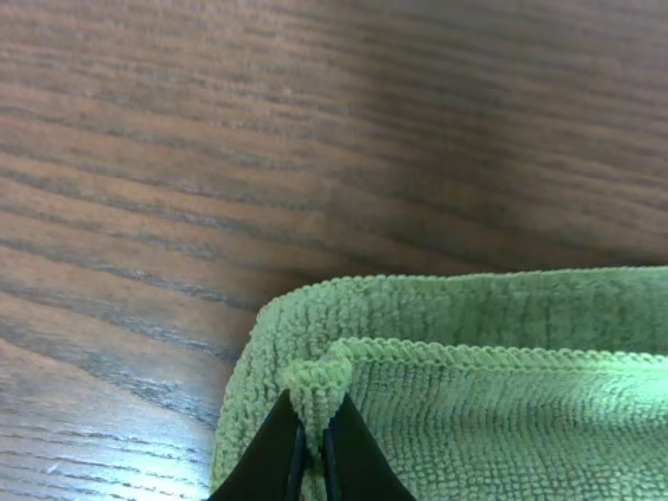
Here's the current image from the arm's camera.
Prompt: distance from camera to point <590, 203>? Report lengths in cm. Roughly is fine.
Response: 15 centimetres

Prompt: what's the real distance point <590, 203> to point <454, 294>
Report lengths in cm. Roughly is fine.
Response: 6 centimetres

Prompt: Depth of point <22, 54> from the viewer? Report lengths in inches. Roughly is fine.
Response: 5 inches

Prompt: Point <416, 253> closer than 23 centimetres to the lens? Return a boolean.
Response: true

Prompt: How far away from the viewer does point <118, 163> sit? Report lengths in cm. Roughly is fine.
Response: 13 centimetres

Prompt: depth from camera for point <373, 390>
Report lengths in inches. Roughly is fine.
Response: 5 inches

